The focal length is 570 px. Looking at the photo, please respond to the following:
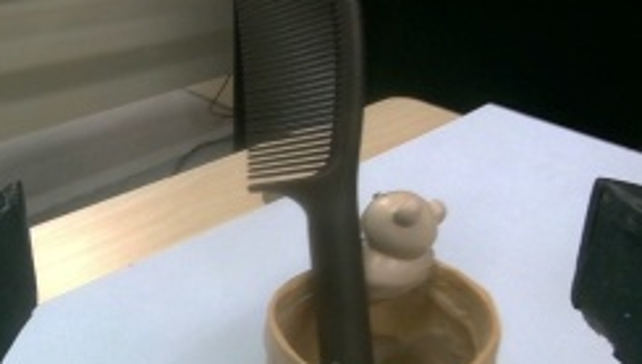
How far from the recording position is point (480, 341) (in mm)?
197

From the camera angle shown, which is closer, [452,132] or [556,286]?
[556,286]

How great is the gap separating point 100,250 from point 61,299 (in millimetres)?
74

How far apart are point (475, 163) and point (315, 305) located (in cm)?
29.4

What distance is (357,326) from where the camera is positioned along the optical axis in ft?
0.633

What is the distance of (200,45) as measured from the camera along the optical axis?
165.3cm

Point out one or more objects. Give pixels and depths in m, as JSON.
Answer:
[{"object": "comb", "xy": [305, 113], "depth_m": 0.205}]

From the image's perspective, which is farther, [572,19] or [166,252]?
[572,19]

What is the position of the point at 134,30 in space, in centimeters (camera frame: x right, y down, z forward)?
(-50.1, -40.9, 146.7)

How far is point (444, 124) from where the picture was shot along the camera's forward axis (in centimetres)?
57.4

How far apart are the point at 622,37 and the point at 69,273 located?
0.680 m

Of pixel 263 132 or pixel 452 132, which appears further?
pixel 452 132

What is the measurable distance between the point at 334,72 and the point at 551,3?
0.699m

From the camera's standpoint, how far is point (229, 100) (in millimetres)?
2208

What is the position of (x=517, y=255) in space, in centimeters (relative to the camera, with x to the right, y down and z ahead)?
(11.6, 4.4, 36.1)

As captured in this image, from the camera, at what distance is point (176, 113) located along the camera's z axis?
209.2cm

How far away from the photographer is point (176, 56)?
1609mm

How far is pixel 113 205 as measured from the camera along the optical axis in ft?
1.316
